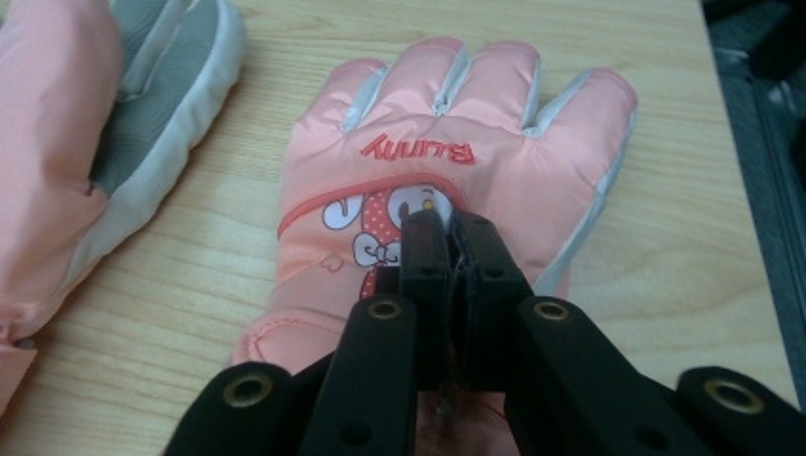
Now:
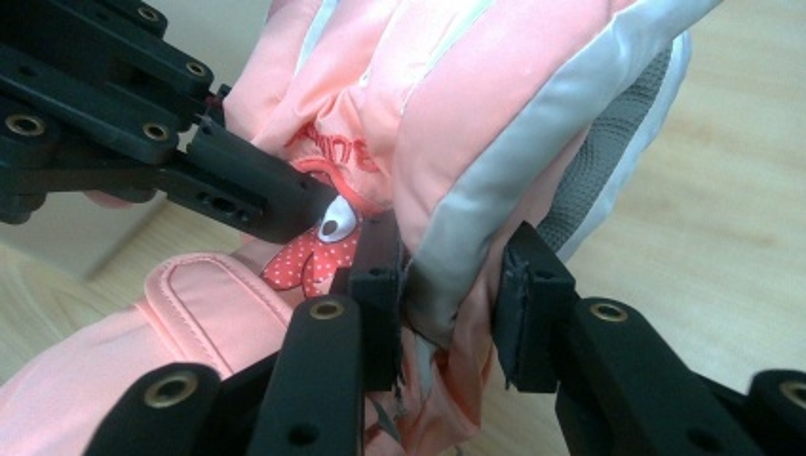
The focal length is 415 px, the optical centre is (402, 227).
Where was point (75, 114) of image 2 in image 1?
moved
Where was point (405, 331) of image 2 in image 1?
moved
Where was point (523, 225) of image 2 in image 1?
moved
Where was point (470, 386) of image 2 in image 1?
moved
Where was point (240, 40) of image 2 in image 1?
out of view
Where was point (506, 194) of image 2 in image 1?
moved
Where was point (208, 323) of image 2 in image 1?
moved
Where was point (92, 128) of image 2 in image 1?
moved
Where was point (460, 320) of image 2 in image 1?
moved
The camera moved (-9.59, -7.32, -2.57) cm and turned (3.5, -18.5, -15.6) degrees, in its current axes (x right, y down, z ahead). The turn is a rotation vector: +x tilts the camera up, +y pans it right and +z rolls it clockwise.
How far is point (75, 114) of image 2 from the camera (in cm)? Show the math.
In image 1: it moved, so can't triangulate
Depth by eye ~ 7.9 cm
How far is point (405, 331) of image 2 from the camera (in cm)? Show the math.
In image 1: it moved, so can't triangulate
Depth by eye ~ 8.9 cm
